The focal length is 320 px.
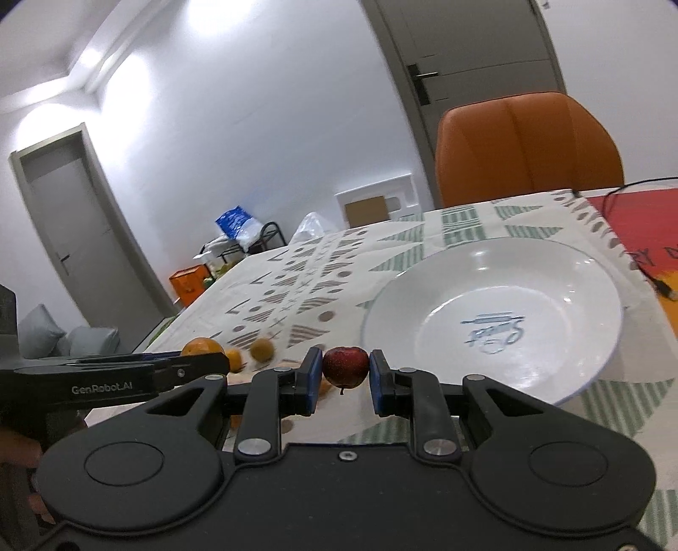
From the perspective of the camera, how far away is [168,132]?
1.85 metres

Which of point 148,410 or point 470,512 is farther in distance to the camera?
point 148,410

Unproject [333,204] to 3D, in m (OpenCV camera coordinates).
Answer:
(-0.088, -0.450, 1.845)

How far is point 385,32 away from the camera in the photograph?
1.22 m

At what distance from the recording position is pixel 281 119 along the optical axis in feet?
5.37

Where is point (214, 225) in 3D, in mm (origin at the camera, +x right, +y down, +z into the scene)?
(-996, -404, 2187)

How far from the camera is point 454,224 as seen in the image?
1.401 feet

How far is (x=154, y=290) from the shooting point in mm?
2483

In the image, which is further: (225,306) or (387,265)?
(225,306)

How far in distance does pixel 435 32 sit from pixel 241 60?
1.11 meters

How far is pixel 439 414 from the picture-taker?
0.229ft

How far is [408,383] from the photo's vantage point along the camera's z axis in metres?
0.10

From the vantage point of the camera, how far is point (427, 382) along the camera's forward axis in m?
0.09

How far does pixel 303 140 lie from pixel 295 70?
16.63 inches

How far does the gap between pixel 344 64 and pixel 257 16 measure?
647 millimetres

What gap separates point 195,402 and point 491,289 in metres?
0.27

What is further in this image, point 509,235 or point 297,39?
point 297,39

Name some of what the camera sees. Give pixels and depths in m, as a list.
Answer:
- small dark red fruit [345,366]: 0.122 m
